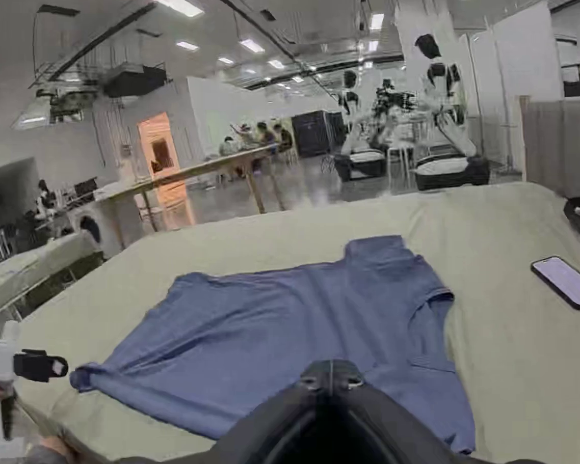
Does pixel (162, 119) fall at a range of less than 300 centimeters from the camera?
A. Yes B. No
B. No
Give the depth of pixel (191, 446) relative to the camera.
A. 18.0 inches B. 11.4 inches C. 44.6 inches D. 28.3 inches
B. 11.4 inches
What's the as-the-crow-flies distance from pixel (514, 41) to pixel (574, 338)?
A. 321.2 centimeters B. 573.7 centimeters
A. 321.2 centimeters
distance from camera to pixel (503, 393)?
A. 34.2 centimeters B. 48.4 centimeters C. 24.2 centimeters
C. 24.2 centimeters
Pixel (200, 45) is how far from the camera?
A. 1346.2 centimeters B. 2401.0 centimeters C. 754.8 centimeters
C. 754.8 centimeters
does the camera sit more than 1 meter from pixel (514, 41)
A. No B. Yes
B. Yes
